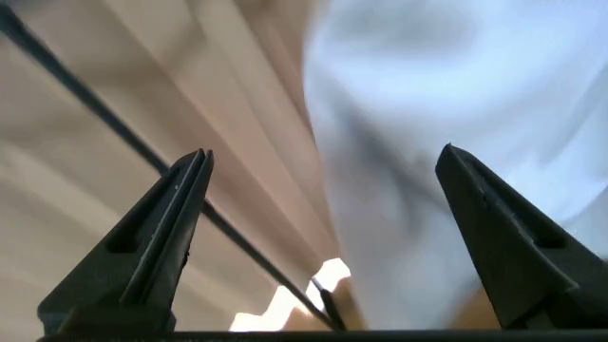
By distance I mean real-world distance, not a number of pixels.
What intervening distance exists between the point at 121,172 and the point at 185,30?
321mm

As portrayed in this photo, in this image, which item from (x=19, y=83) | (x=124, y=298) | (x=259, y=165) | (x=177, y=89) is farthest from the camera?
(x=259, y=165)

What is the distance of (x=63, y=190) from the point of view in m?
0.60

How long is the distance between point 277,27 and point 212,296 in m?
0.84

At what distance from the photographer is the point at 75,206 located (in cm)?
64.1

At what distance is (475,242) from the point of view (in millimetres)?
131

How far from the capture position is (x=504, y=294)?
0.11m

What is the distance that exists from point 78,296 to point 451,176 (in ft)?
0.51

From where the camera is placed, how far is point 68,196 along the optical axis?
0.61 m

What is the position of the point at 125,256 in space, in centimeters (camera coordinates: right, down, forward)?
(-5.5, 2.8, 9.8)

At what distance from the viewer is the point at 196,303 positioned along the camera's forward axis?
40.33 inches

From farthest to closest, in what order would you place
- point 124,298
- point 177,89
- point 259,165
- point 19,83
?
point 259,165
point 177,89
point 19,83
point 124,298

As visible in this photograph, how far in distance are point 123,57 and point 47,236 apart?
0.45 meters

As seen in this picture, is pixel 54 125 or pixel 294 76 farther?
pixel 294 76

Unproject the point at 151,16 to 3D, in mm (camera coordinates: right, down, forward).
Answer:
(-253, -260, 531)

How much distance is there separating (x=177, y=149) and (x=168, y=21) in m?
0.24

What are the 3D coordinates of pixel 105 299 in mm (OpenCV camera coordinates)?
(-54, 37, 86)

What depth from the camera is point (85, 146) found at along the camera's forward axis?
593 mm

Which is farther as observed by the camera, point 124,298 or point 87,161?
point 87,161

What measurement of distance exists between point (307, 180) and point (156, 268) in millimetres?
698

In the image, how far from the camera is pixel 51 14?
1.494ft

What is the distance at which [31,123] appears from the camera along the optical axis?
0.53 metres

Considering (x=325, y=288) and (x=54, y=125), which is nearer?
(x=54, y=125)
